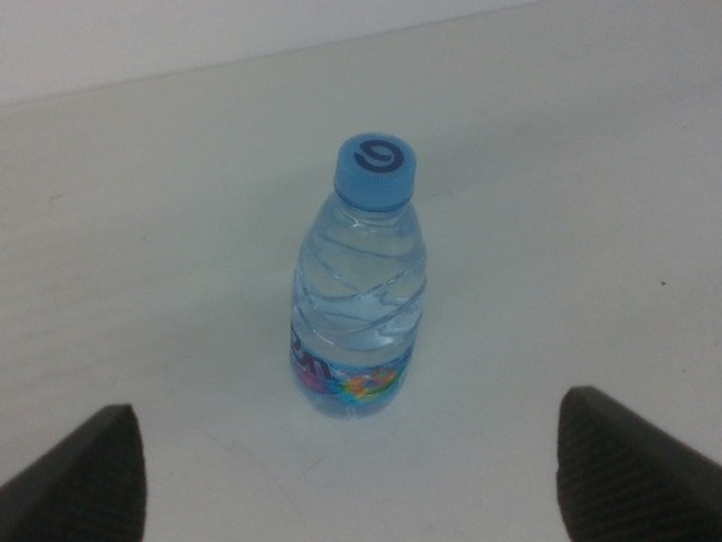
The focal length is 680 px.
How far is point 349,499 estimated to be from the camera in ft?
1.145

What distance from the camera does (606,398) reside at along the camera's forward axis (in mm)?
114

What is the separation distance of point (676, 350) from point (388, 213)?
0.246 meters

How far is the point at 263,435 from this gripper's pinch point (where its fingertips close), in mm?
261

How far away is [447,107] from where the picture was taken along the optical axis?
0.600 meters

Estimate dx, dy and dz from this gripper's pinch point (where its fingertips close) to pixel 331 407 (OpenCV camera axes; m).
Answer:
(-0.016, 0.044, 0.255)

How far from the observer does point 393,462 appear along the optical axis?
1.197ft

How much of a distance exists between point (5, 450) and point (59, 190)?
0.206m

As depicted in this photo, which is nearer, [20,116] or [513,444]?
[513,444]

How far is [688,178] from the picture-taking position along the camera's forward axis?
552mm

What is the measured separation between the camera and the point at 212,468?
1.159ft

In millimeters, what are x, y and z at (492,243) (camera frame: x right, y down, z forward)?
(93, -20, 486)

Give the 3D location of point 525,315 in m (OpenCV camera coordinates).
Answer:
(0.105, 0.028, 0.440)

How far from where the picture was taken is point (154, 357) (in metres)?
0.397

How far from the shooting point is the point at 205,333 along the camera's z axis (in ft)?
1.351

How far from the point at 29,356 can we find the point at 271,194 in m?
0.202

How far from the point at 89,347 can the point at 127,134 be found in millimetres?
208

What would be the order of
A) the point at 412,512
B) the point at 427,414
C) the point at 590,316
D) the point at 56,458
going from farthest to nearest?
the point at 590,316 → the point at 427,414 → the point at 412,512 → the point at 56,458

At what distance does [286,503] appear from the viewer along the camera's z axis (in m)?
0.344

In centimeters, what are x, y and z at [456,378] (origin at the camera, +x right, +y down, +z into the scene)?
(5.6, 6.3, 40.4)

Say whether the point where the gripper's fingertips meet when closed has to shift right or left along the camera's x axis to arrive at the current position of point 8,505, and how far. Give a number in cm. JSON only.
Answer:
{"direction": "left", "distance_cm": 4.2}

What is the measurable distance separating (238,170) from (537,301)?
0.242 m

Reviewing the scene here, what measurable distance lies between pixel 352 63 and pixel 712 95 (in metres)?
0.331

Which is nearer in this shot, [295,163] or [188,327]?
[188,327]

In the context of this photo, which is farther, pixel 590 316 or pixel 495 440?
pixel 590 316

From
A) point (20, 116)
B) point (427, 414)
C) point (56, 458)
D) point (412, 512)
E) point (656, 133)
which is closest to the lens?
point (56, 458)

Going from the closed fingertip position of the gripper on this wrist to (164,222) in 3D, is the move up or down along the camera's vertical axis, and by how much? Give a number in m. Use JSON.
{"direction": "up", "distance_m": 0.066}
